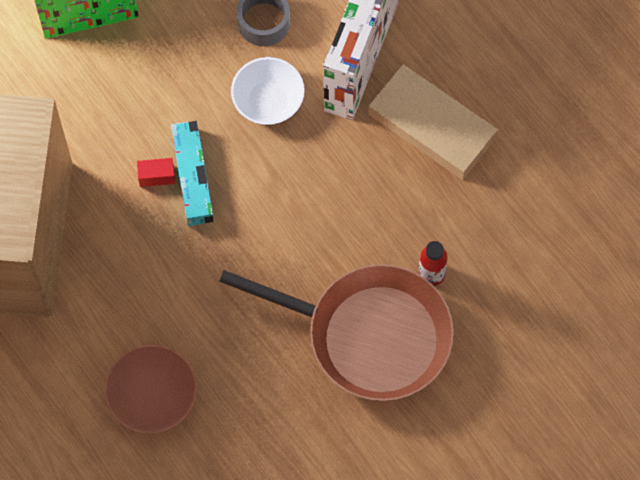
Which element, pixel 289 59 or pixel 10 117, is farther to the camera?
pixel 289 59

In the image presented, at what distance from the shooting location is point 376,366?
3.954 m

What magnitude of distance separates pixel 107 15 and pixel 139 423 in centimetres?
74.5

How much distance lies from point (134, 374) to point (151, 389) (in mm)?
38

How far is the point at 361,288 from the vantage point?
3.998 meters

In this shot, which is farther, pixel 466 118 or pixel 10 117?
pixel 466 118

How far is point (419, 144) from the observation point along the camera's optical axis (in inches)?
160.26

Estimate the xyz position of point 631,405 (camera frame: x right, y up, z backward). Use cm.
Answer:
(52.2, -27.7, -393.1)

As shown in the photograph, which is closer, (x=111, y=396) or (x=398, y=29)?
(x=111, y=396)

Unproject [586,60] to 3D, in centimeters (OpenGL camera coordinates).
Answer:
(47.1, 31.7, -415.1)

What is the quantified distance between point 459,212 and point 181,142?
1.626 ft

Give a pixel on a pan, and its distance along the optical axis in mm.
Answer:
[373, 329], 3977 mm

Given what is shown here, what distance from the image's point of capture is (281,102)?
13.526ft

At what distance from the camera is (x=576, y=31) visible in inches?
164.19

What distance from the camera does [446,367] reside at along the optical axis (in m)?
3.957

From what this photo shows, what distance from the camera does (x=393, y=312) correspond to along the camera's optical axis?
156.97 inches

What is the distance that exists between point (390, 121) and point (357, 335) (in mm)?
385

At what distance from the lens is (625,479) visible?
153.05 inches
